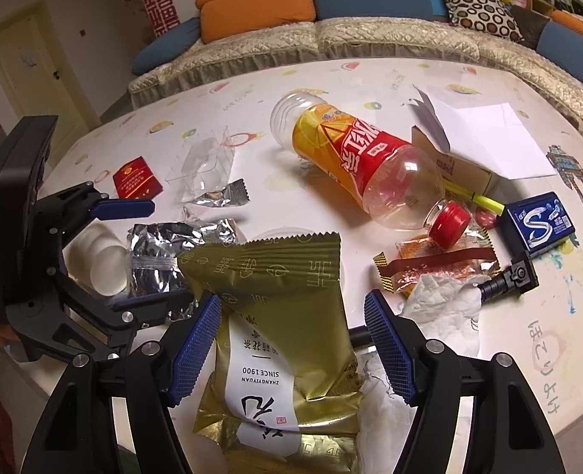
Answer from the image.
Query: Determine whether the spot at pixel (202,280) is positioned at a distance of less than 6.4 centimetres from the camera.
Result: No.
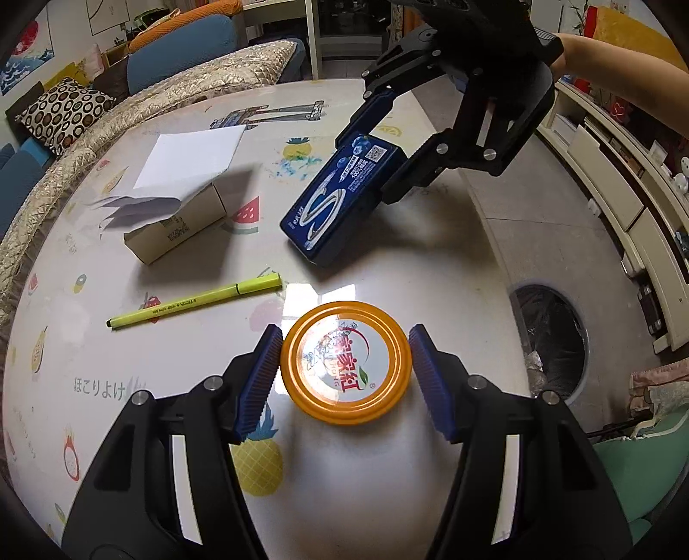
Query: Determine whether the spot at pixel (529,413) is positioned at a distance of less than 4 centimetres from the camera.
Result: No.
